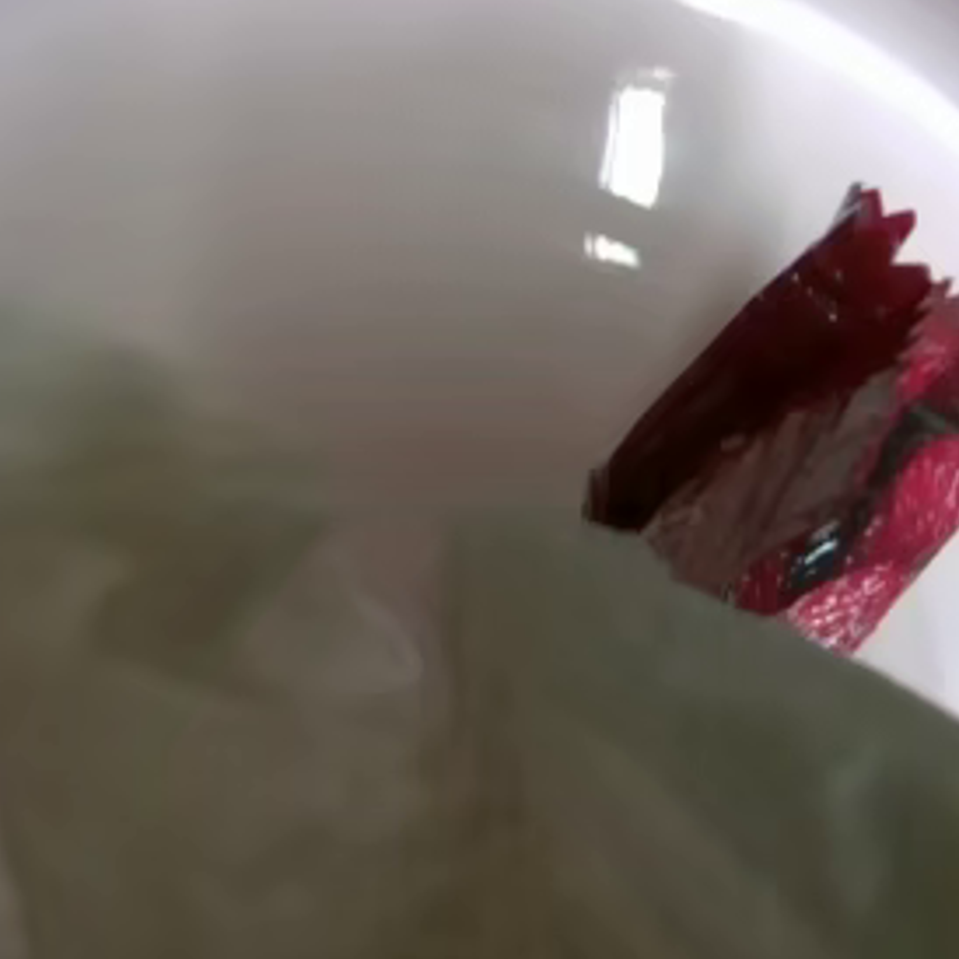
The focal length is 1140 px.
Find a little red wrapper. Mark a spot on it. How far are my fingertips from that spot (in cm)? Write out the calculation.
Where the fingertips would meet: at (545, 889), depth ~ 9.5 cm
Little red wrapper: at (869, 400), depth ~ 9.6 cm
Forward = object depth - fingertip depth = 9.6 - 9.5 = 0.1 cm
Right of the fingertips ~ 2.7 cm
Down from the fingertips ~ -4.1 cm
Distance = sqrt(forward**2 + right**2 + down**2) = sqrt(0.1**2 + 2.7**2 + (-4.1)**2) = 4.9 cm
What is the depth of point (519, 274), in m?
0.106
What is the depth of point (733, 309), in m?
0.105
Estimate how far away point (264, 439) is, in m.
0.108
